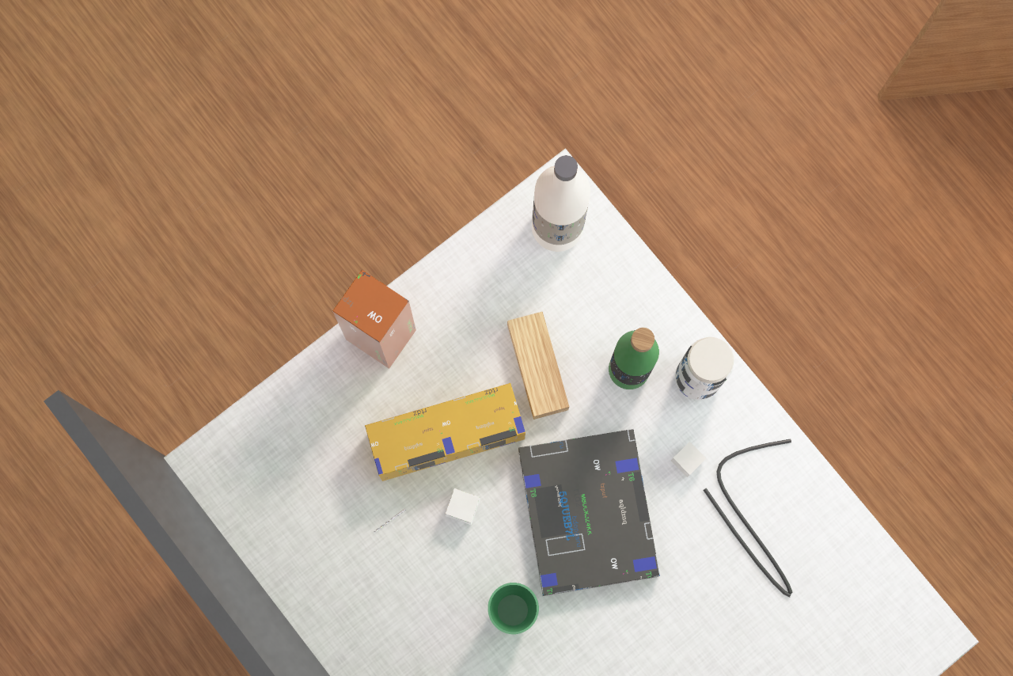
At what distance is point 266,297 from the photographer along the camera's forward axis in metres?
3.356

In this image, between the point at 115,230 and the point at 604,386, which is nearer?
the point at 604,386

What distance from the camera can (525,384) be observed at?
7.698ft

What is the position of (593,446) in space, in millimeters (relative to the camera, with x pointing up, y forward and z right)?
(-152, 2335, 122)

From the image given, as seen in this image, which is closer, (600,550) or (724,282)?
(600,550)

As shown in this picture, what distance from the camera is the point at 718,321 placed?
3.352 metres

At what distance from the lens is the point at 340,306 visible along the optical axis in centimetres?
219.4

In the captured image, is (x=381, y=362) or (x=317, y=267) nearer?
(x=381, y=362)

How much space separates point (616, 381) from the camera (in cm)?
235.9

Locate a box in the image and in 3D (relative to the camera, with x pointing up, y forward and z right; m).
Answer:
(445, 432), at (-0.131, 2.294, -0.084)

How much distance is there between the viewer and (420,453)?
2.288 meters

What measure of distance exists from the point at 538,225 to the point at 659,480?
0.401 meters

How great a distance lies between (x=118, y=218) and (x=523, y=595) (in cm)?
149.0

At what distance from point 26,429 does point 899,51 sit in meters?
1.948

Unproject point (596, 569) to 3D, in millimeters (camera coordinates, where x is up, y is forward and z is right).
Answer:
(-322, 2302, 125)

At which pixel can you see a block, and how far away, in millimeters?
(538, 365), 2352 millimeters

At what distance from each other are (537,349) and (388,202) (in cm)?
111.7

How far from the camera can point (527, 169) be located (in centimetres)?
341.0

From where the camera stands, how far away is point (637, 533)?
2.312 metres
